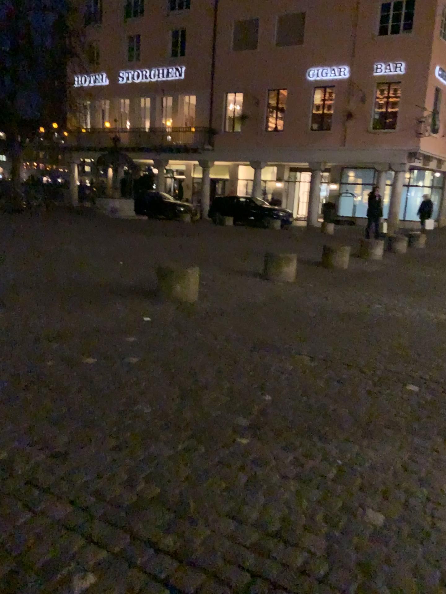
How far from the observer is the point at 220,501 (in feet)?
6.72

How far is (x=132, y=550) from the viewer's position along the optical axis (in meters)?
1.74

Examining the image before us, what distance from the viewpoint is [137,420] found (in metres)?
2.75

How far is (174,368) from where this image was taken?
142 inches

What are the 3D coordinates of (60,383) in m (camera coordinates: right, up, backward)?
(-1.06, -0.61, -3.25)

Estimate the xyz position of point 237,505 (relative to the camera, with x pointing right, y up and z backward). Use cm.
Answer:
(6, -88, -202)

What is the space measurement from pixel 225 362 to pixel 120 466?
64.3 inches

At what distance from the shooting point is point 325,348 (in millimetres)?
4250

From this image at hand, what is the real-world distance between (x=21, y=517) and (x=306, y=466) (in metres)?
1.25

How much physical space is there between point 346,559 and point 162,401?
1.52 metres

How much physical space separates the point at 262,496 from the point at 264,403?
969 mm

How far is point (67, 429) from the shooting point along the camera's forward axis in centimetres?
262

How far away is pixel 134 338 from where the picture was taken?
432cm

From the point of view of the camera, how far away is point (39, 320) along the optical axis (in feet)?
15.4

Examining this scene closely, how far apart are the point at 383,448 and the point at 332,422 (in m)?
0.34

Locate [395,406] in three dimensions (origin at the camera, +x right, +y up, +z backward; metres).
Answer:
(1.08, -0.72, -3.10)

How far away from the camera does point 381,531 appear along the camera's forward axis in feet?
6.26

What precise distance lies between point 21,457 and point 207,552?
108 cm
